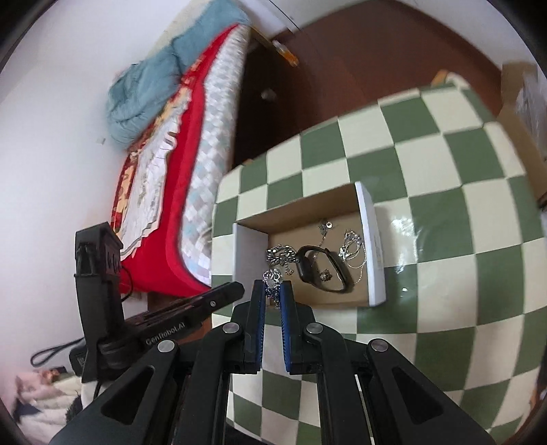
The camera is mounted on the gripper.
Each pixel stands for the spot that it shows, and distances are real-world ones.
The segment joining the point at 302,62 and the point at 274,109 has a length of 17.9 inches.
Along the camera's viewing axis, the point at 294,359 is 2.5 inches out.
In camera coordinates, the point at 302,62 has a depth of 42.8 inches.
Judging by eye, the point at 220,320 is 14.9 inches from the camera.
